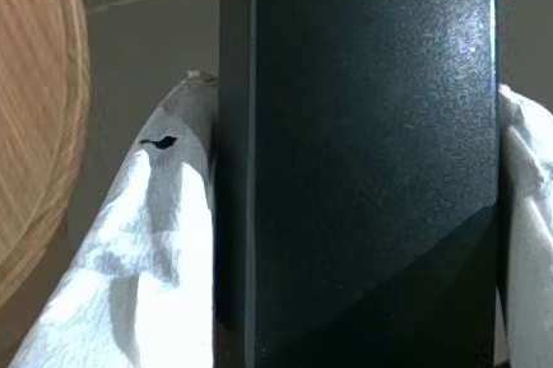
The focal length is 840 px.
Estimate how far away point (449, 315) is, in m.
0.09
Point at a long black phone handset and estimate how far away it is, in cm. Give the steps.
Pixel: (362, 63)
Opposite edges: (220, 130), (496, 111)
Size in pixels = √((496 - 220)² + (130 - 111)²) = 277 px
Real size ≈ 3.1 cm
Distance = focal length × real size / size in pixels = 840 × 3.1 / 277 = 9.4 cm
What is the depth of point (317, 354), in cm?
9.1
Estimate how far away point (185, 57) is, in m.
1.31
